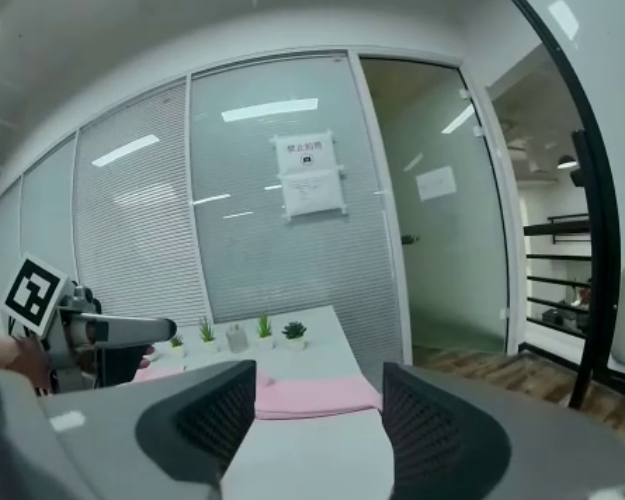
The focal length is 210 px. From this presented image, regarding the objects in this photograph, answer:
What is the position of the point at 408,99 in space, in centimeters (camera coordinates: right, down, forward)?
(75.4, -122.3, 142.9)

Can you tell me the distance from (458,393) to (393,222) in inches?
47.17

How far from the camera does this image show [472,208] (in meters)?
1.297

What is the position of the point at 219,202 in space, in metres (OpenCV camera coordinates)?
(-0.520, -0.268, 1.137)

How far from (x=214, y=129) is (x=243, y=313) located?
1.102m

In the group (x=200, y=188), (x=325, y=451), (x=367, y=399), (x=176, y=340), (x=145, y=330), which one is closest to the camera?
(x=145, y=330)

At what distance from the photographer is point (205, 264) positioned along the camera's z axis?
113.2cm

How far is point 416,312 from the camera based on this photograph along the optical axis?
1.730 meters

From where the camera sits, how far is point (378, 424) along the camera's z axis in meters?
0.276

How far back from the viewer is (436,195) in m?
1.514

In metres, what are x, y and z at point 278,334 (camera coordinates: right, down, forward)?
(-0.131, 0.326, 0.775)

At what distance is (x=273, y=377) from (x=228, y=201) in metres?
0.959

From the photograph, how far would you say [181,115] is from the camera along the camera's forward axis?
1131 millimetres

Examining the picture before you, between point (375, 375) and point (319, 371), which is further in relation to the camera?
point (375, 375)

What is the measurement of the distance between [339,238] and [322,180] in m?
0.330

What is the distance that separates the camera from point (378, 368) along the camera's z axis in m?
1.154

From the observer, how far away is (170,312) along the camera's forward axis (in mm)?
1114

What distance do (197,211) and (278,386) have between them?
1.054 m

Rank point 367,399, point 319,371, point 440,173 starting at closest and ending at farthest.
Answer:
point 367,399, point 319,371, point 440,173

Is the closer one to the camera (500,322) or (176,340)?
(176,340)

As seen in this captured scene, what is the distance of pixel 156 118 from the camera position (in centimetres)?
112.6

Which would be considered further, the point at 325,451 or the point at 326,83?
the point at 326,83

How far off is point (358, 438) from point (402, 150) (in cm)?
197.6
